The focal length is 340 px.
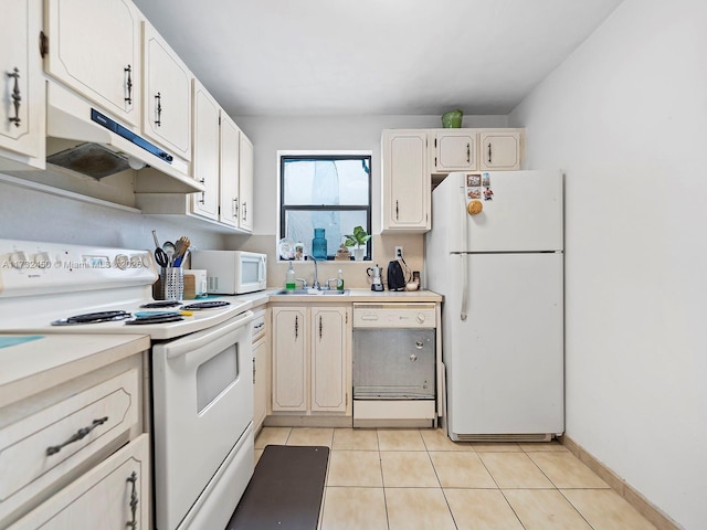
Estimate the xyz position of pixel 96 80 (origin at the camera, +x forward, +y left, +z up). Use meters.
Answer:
(1.21, 0.92, 0.67)

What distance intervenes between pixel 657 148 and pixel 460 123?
4.95 ft

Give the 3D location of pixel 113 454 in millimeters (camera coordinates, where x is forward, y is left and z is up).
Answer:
(812, 582, -459)

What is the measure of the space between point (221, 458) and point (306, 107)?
2.62 metres

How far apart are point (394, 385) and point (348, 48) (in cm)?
223

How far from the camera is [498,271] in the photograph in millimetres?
2145

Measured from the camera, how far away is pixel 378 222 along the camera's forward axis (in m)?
3.08

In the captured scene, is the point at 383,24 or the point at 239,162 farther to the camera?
the point at 239,162

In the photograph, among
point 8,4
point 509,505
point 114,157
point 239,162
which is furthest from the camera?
point 239,162

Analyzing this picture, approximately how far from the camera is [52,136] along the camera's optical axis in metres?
1.02

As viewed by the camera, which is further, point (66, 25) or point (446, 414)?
point (446, 414)

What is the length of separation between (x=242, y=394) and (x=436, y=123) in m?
2.70

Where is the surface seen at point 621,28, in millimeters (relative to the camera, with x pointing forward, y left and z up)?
(1724, -1377, 1218)

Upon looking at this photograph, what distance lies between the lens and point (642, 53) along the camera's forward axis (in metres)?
1.59

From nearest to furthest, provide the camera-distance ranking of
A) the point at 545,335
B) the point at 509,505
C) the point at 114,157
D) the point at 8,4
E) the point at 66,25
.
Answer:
the point at 8,4 → the point at 66,25 → the point at 114,157 → the point at 509,505 → the point at 545,335

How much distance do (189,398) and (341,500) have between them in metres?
1.02

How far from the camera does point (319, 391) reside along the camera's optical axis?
2381mm

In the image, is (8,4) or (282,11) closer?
(8,4)

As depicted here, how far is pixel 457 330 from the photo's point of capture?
7.09 ft

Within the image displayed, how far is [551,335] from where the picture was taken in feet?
7.00

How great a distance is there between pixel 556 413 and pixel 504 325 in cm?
65

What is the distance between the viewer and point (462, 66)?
7.52 feet

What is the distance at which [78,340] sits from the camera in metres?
0.87
